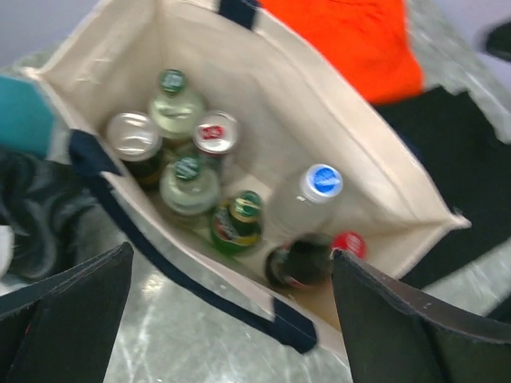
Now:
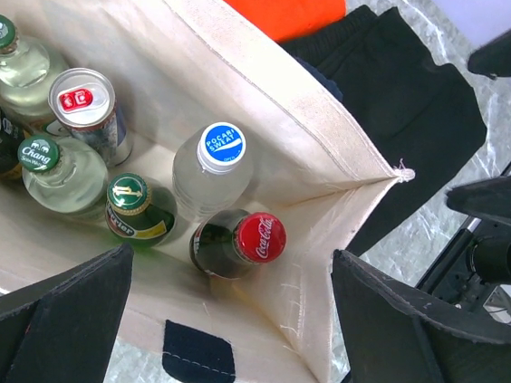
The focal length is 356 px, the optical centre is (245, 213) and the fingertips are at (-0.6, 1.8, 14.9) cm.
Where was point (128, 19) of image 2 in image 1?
[268, 82]
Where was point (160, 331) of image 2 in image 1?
[271, 303]
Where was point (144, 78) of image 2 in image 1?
[260, 123]
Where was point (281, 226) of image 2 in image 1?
[364, 246]
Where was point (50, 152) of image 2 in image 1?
[195, 167]
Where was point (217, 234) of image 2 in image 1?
[306, 247]
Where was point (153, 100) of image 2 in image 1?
[261, 140]
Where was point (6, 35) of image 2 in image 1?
[180, 85]
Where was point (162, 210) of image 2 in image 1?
[258, 225]
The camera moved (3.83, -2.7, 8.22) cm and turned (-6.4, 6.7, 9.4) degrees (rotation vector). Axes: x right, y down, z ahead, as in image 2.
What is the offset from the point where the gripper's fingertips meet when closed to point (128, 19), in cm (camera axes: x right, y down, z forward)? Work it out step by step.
In image 1: (268, 82)
Lens distortion: small
With the camera's turn undone = (268, 82) rotated by (6.4, -6.7, -9.4) degrees = (200, 36)
Disparity in x = 200 - 128 = 72 px
Pixels from centre = 200 - 245 = -45 px
Depth = (focal length * move right - pixels from centre * move ahead) / disparity = (356 * 3.83 - (-45) * 8.22) / 72 = (1363.48 - (-369.9)) / 72 = 1733.38 / 72 = 24.1 cm
Right of the camera ≈ -8.0 cm
Down from the camera ≈ -13.4 cm
Offset = (right, down, depth) - fingertips = (-8.0, -13.4, 24.1) - (-0.6, 1.8, 14.9) = (-7.4, -15.2, 9.2) cm
Would closing now pinch that exact spot? no
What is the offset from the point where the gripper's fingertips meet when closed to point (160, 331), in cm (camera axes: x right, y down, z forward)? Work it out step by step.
In image 1: (271, 303)
Lens distortion: small
With the camera's turn undone = (271, 303) rotated by (6.4, -6.7, -9.4) degrees = (240, 260)
Disparity in x = 240 - 160 = 80 px
Pixels from centre = 240 - 245 = -5 px
Depth = (focal length * move right - pixels from centre * move ahead) / disparity = (356 * 3.83 - (-5) * 8.22) / 80 = (1363.48 - (-41.1)) / 80 = 1404.58 / 80 = 17.6 cm
Right of the camera = (x - centre x) * depth / focal length = (160 - 245) * 17.6 / 356 = -4.2 cm
Down from the camera = (y - centre y) * depth / focal length = (331 - 213) * 17.6 / 356 = 5.8 cm
Offset = (right, down, depth) - fingertips = (-4.2, 5.8, 17.6) - (-0.6, 1.8, 14.9) = (-3.6, 4.0, 2.7) cm
Would closing now pinch that exact spot? no
